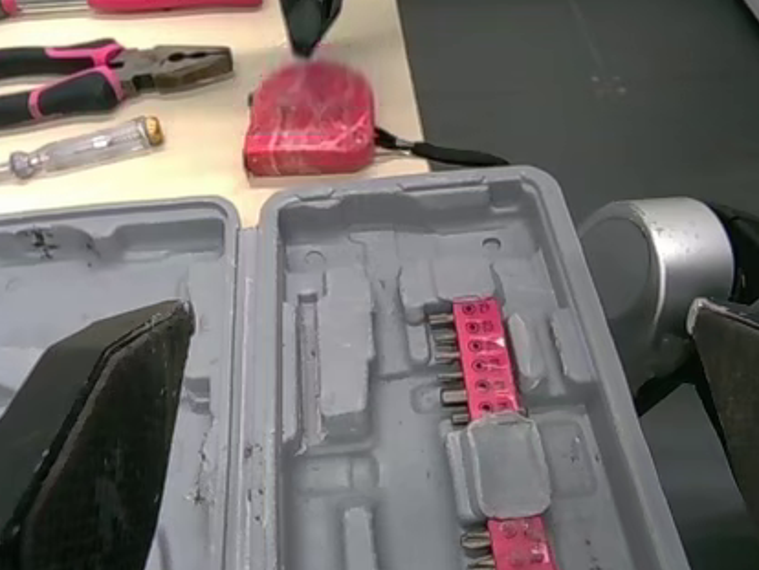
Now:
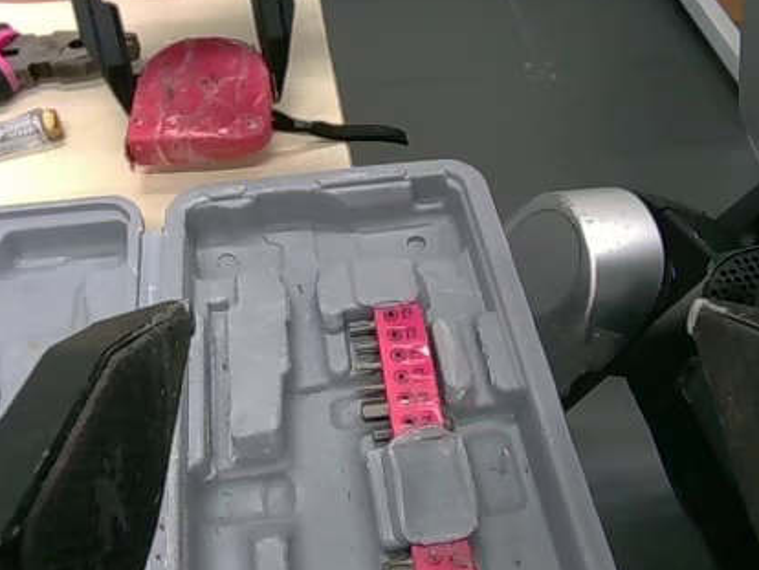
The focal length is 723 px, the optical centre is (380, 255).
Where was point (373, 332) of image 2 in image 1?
[451, 325]
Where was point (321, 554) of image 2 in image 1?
[403, 525]
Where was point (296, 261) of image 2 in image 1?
[379, 258]
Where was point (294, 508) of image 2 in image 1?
[377, 483]
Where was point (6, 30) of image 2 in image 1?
[112, 44]
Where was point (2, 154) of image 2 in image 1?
[109, 157]
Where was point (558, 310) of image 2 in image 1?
[627, 315]
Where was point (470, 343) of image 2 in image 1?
[543, 337]
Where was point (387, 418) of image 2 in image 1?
[466, 404]
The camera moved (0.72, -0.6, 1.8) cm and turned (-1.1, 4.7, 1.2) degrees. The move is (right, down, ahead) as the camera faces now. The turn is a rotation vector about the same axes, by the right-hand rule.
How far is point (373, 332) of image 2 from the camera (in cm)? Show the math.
In image 1: (451, 325)
Lens distortion: small
With the camera's turn undone = (451, 325) rotated by (1.1, -4.7, -1.2) degrees = (393, 310)
Shift in y = 310 − 332 = -22 px
Pixels from centre = 310 − 255 = 55 px
Depth = (focal length × move down − pixels from centre × move ahead) ÷ shift = (723 × (-0.6) − 55 × 1.8) ÷ (-22) = (-433.8 − 99) ÷ (-22) = -532.8 ÷ (-22) = 24.2 cm
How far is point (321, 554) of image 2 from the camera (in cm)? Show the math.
In image 1: (403, 525)
Lens distortion: small
With the camera's turn undone = (403, 525) rotated by (1.1, -4.7, -1.2) degrees = (349, 509)
Shift in y = 509 − 554 = -45 px
Pixels from centre = 509 − 255 = 254 px
Depth = (focal length × move down − pixels from centre × move ahead) ÷ shift = (723 × (-0.6) − 254 × 1.8) ÷ (-45) = (-433.8 − 457.2) ÷ (-45) = -891 ÷ (-45) = 19.8 cm
